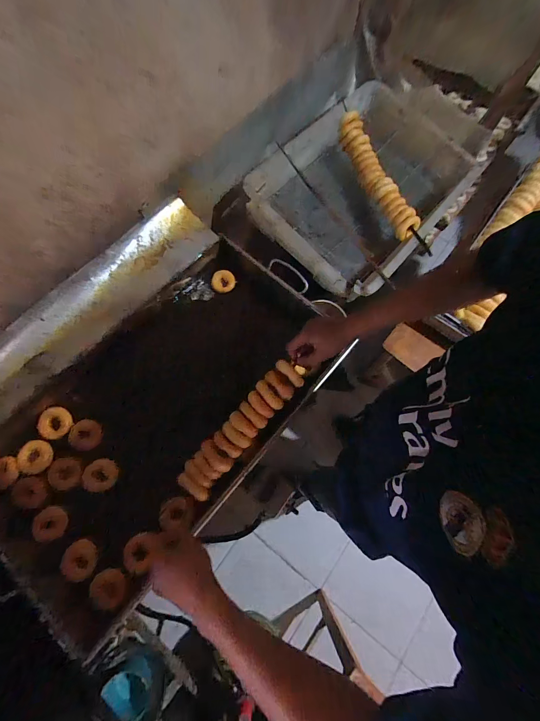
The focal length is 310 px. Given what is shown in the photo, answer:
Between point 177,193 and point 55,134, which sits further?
point 177,193

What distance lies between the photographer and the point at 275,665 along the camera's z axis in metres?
0.37

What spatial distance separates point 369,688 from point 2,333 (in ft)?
3.77

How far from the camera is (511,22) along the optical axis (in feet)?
3.42

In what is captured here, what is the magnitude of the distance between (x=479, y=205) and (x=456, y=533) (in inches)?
80.60

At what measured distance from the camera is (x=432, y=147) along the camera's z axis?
104.3 centimetres

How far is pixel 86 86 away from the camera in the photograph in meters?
0.53

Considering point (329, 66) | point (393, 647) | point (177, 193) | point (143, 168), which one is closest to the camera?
point (143, 168)

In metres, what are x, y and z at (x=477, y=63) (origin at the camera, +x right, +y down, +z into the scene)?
(0.773, -1.101, 1.155)

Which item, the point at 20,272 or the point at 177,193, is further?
the point at 177,193

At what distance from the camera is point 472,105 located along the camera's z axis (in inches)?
52.00

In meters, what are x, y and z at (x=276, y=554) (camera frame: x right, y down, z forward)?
(0.029, 0.863, 1.383)

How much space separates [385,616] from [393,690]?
0.22 metres

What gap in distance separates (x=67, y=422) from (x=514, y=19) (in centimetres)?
185.8

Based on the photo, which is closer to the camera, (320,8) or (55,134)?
(55,134)

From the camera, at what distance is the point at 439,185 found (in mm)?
1043

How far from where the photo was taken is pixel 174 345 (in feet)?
3.01

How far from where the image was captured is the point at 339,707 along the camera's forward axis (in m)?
0.33

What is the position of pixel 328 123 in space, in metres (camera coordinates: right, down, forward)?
(0.181, -0.726, 0.953)

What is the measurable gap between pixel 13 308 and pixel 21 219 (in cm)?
19.4

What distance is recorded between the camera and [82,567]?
0.69 meters

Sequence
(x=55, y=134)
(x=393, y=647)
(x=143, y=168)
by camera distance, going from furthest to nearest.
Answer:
(x=393, y=647) → (x=143, y=168) → (x=55, y=134)

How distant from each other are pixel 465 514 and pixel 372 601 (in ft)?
4.74
